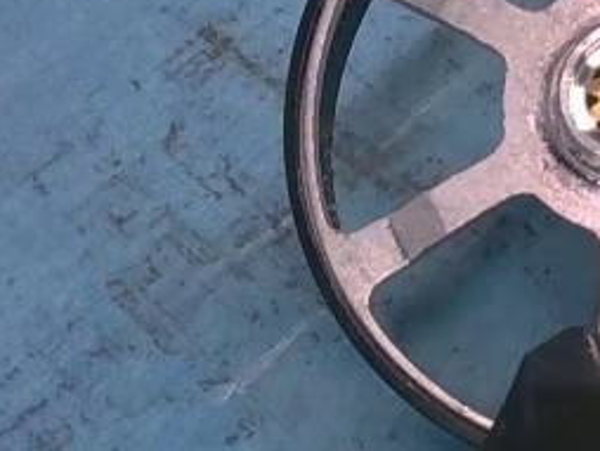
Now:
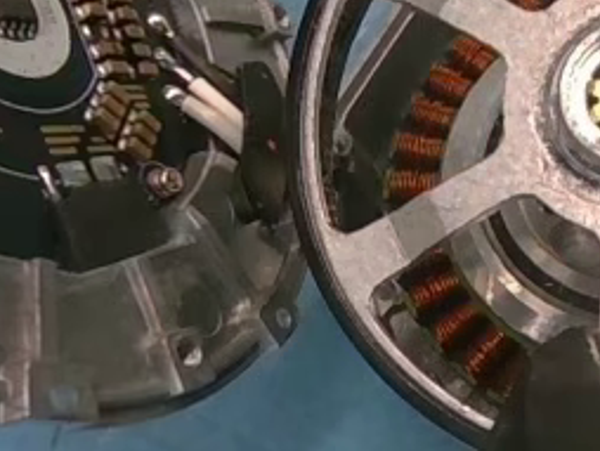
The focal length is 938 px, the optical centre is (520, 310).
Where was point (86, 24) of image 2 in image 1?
out of view
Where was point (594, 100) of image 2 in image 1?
moved
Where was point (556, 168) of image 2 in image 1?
moved
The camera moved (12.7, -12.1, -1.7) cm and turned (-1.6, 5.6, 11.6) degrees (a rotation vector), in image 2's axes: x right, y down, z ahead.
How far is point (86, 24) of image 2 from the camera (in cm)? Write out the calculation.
Match in image 1: out of view, so can't triangulate
Depth ~ 11.2 cm
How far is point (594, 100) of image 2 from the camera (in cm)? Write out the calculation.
Match in image 1: it moved, so can't triangulate
Depth ~ 9.7 cm
